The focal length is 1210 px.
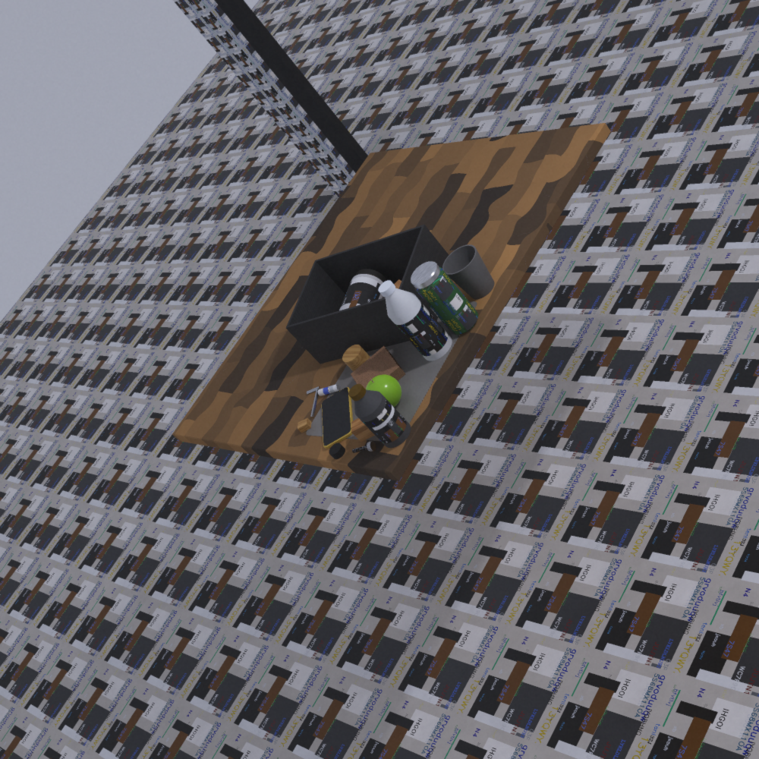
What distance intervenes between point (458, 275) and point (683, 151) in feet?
5.88

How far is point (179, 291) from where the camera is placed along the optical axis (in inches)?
214.62

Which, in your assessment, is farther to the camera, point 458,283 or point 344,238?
point 344,238

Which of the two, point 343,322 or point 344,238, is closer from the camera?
point 343,322

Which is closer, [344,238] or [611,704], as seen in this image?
[611,704]

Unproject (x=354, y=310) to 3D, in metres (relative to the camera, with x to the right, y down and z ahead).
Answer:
(-0.049, -0.139, 2.423)

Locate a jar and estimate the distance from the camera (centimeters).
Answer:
(444, 297), 229.2 centimeters

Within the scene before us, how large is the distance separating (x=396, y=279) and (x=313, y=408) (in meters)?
0.35

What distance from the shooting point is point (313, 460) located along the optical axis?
2.39 meters

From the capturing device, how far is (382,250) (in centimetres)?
255.6

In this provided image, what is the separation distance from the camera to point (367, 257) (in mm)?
2587

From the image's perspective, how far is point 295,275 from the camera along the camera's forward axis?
2.93 m

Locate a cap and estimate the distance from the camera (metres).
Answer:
[337,451], 2.327 metres

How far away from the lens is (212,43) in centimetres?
453.2

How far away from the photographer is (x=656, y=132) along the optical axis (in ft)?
13.18

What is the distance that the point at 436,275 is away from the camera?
2.27 metres

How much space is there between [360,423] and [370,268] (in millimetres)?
446

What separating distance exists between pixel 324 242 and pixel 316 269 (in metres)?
0.32

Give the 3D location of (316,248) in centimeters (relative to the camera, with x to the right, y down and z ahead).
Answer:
(-15.2, -31.9, 295.4)
